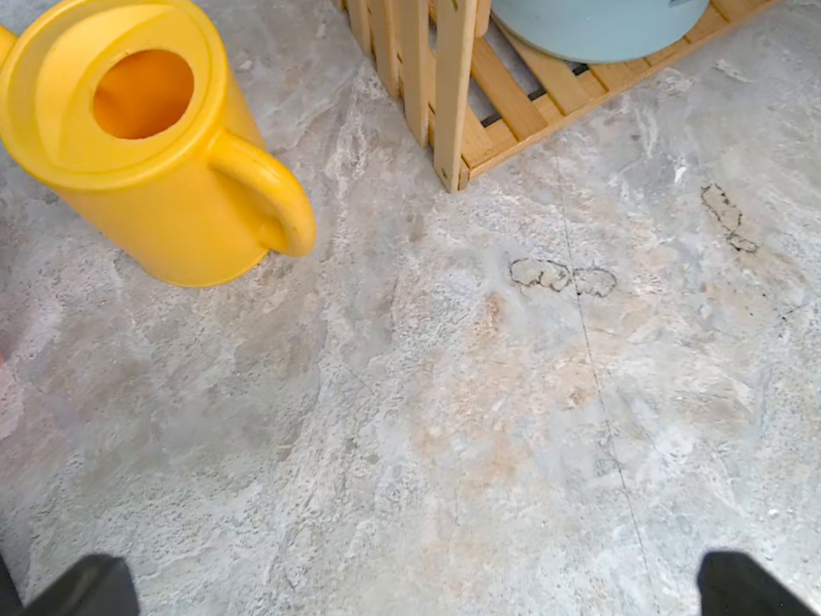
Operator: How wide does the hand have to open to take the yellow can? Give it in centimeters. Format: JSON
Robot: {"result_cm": 8.1}
